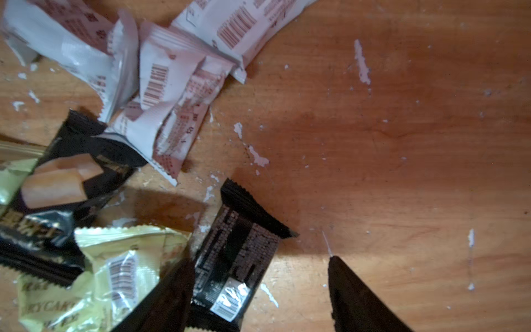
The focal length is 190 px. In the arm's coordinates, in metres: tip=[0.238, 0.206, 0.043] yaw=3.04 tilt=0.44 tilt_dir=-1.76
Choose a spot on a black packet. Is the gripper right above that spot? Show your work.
Black packet: at (39, 249)
Going straight down, the gripper lands at: (260, 253)
Error right in the picture ~ -0.109 m
Error up in the picture ~ 0.009 m
Picture right, in the arm's axes = (cos(yaw), sin(yaw)) = (cos(3.04), sin(3.04)) = (-0.995, 0.101)
Picture up, in the arm's axes = (-sin(yaw), cos(yaw)) = (-0.101, -0.995)
Move = error right * picture right + error up * picture up = -0.109 * (-0.995, 0.101) + 0.009 * (-0.101, -0.995) = (0.108, -0.020) m
New position = tip + move = (0.238, 0.206) + (0.108, -0.020) = (0.346, 0.186) m
Length of the move = sqrt(0.108**2 + (-0.020)**2) = 0.110 m
Lined up (within 0.02 m)? 0.110 >= 0.02, so no
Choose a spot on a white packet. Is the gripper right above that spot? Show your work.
White packet: at (59, 29)
Going straight down, the gripper lands at: (260, 253)
Error right in the picture ~ -0.092 m
Error up in the picture ~ 0.106 m
Picture right, in the arm's axes = (cos(yaw), sin(yaw)) = (cos(3.04), sin(3.04)) = (-0.995, 0.101)
Picture up, in the arm's axes = (-sin(yaw), cos(yaw)) = (-0.101, -0.995)
Move = error right * picture right + error up * picture up = -0.092 * (-0.995, 0.101) + 0.106 * (-0.101, -0.995) = (0.081, -0.115) m
New position = tip + move = (0.238, 0.206) + (0.081, -0.115) = (0.319, 0.091) m
Length of the move = sqrt(0.081**2 + (-0.115)**2) = 0.141 m
Lined up (within 0.02 m)? 0.141 >= 0.02, so no
